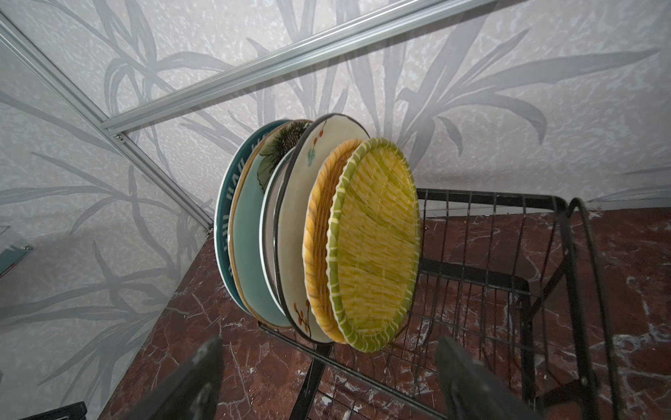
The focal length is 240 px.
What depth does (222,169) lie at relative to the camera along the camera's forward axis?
68.1 centimetres

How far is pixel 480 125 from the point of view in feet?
1.386

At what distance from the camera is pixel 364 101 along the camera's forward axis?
44.2 centimetres

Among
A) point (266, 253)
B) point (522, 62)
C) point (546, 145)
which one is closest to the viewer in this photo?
point (266, 253)

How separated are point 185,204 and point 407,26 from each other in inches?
32.04

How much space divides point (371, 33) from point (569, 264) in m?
0.335

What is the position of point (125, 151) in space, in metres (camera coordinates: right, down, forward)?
(-0.573, -0.162, 0.673)

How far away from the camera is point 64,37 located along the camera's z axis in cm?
49.0

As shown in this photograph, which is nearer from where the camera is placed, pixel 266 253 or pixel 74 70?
pixel 266 253

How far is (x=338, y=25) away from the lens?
0.364 meters

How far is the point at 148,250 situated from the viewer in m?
0.735

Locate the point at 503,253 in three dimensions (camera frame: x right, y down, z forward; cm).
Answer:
(33.6, 7.5, 44.9)

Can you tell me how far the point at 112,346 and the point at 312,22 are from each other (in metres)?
0.881

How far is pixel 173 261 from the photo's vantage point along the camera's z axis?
799 millimetres

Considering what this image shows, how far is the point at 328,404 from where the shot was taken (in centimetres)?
40.1

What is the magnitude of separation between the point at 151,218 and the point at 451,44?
34.35 inches

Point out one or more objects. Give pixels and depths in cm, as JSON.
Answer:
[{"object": "orange woven-pattern plate", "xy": [317, 225], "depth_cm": 16.6}, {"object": "yellow woven-pattern plate", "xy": [377, 247], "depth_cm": 22.5}, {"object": "pale green plate", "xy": [248, 254], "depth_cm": 17.9}, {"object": "cream floral plate", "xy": [294, 236], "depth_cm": 16.5}]

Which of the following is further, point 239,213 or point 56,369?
point 56,369
